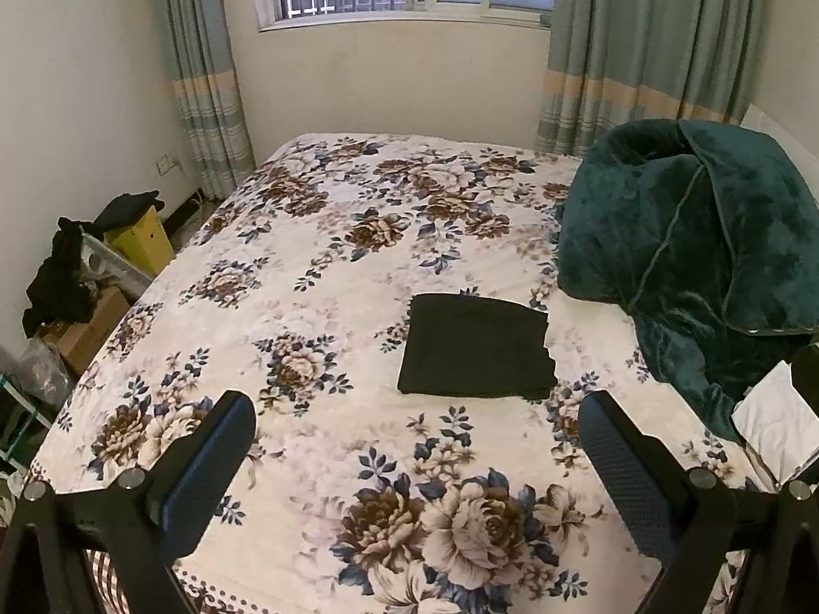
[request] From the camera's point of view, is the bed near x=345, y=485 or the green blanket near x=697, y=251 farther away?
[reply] The green blanket.
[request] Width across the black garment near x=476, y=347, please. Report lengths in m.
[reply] About 0.307 m.
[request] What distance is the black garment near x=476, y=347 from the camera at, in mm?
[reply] About 834 mm.
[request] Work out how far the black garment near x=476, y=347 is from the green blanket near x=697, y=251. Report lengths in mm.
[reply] About 598 mm.
